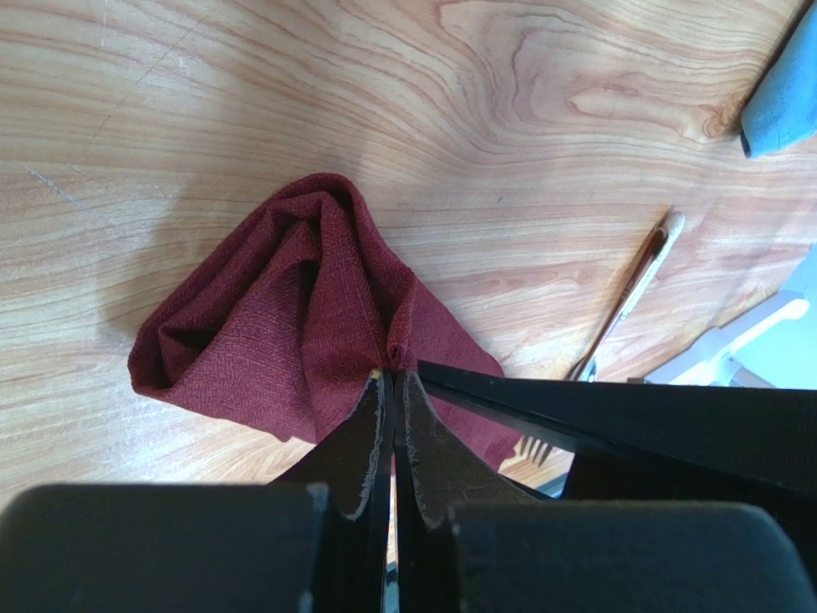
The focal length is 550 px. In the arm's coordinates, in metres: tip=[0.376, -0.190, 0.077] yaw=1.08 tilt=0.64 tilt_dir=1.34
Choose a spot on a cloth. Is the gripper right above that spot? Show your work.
Cloth: at (300, 309)
Spot straight below the gripper: (352, 336)
Gap right in the picture ≈ -0.005 m
Gap up in the picture ≈ -0.004 m
Picture right, in the arm's axes = (cos(yaw), sin(yaw)) = (cos(1.08), sin(1.08)) = (0.471, 0.882)
Picture up, in the arm's axes = (-sin(yaw), cos(yaw)) = (-0.882, 0.471)
Move = gap right · picture right + gap up · picture up = -0.005 · (0.471, 0.882) + (-0.004) · (-0.882, 0.471) = (0.001, -0.006) m
New position = tip + move = (0.376, -0.190) + (0.001, -0.006) = (0.377, -0.196) m
Length of the move = √(0.001² + (-0.006)²) = 0.006 m
Lined up (within 0.02 m)? 0.006 < 0.02, so yes
